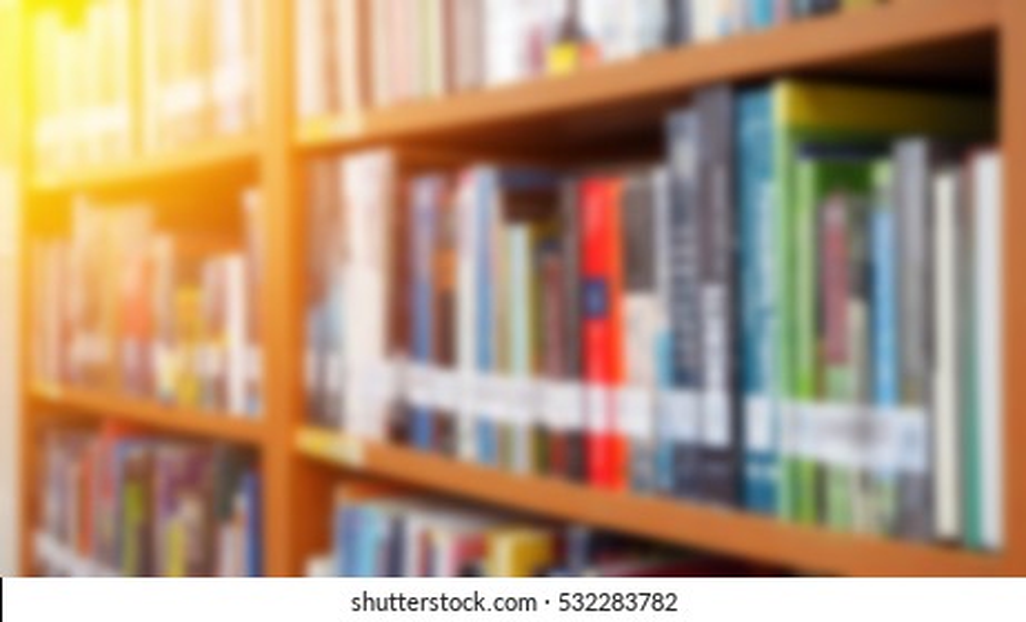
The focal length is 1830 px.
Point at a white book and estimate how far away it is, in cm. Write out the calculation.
Location: (989, 343)
Edges: (989, 152), (993, 547)
Size in the image = sqrt((993 - 989)**2 + (547 - 152)**2) = 395 px
Actual size ~ 24.4 cm
Distance from the camera = focal length * actual size / size in the image = 1830 * 24.4 / 395 = 113.0 cm
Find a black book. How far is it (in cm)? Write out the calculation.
Location: (718, 296)
Edges: (713, 87), (722, 500)
Size in the image = sqrt((722 - 713)**2 + (500 - 87)**2) = 413 px
Actual size ~ 29.0 cm
Distance from the camera = focal length * actual size / size in the image = 1830 * 29.0 / 413 = 128.5 cm
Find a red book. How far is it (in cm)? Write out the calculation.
Location: (600, 327)
Edges: (598, 178), (602, 487)
Size in the image = sqrt((602 - 598)**2 + (487 - 178)**2) = 309 px
Actual size ~ 23.5 cm
Distance from the camera = focal length * actual size / size in the image = 1830 * 23.5 / 309 = 139.2 cm
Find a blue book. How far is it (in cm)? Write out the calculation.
Location: (758, 296)
Edges: (758, 87), (762, 509)
Size in the image = sqrt((762 - 758)**2 + (509 - 87)**2) = 422 px
Actual size ~ 29.2 cm
Distance from the camera = focal length * actual size / size in the image = 1830 * 29.2 / 422 = 126.6 cm
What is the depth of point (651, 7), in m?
1.355
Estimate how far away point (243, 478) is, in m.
1.968
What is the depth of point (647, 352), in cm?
135.3
